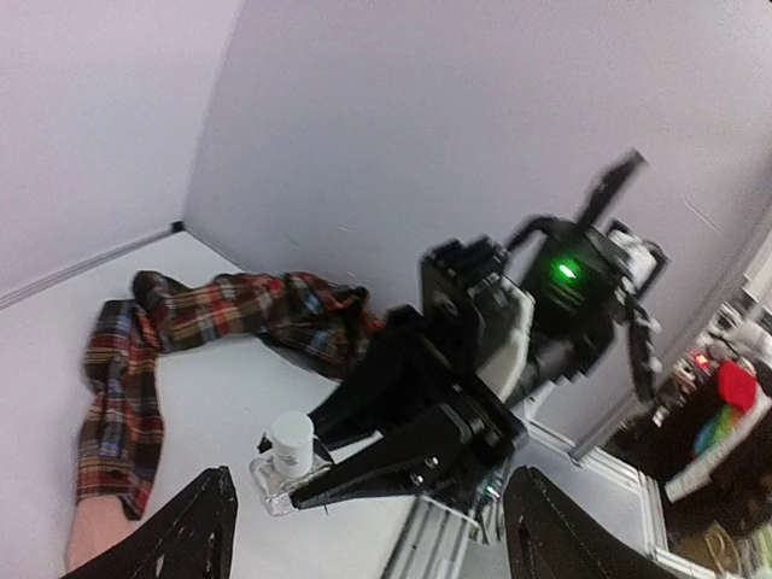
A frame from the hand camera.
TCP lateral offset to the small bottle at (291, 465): 3.4 cm to the left
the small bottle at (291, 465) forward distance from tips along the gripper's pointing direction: 4.2 cm
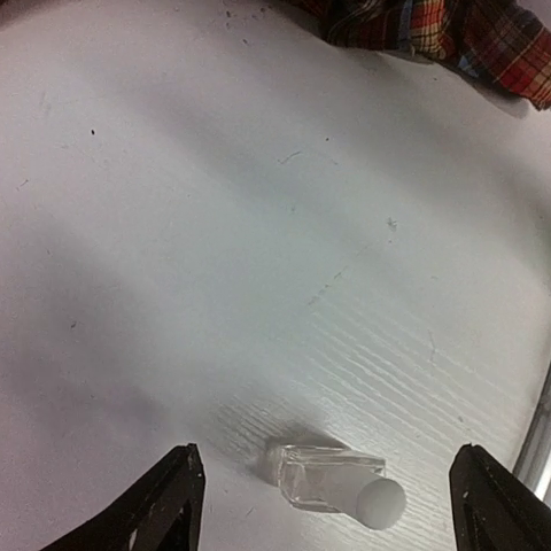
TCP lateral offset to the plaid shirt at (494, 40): 11.9 cm to the right
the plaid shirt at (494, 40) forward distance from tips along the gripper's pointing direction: 22.5 cm
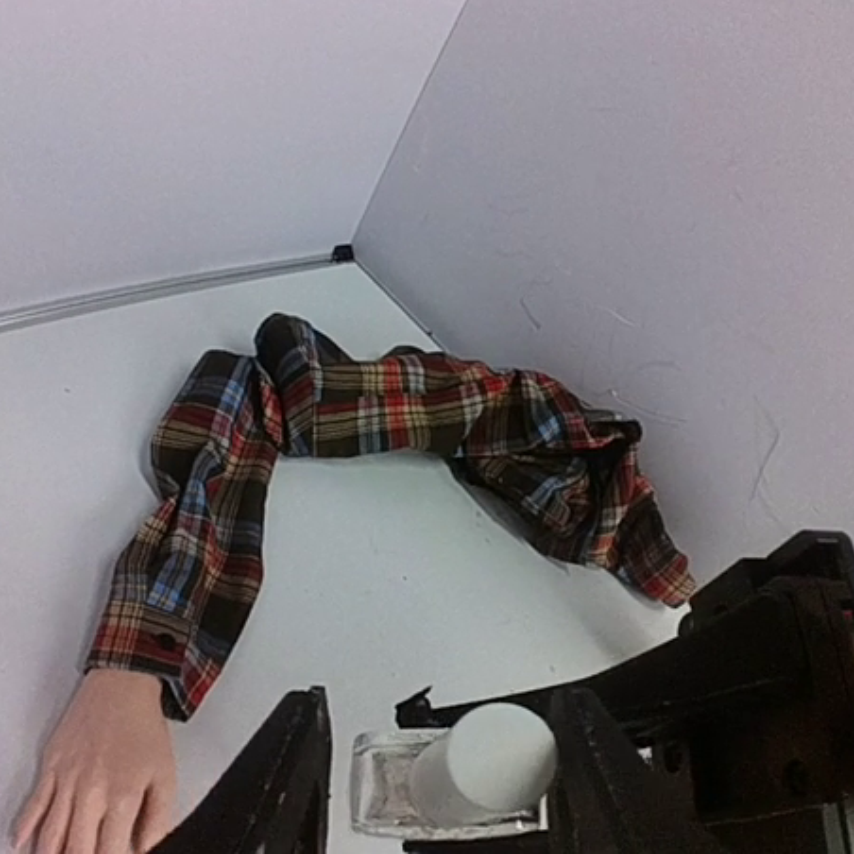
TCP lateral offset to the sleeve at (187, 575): 18.9 cm to the left
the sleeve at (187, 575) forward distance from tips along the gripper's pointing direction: 26.7 cm
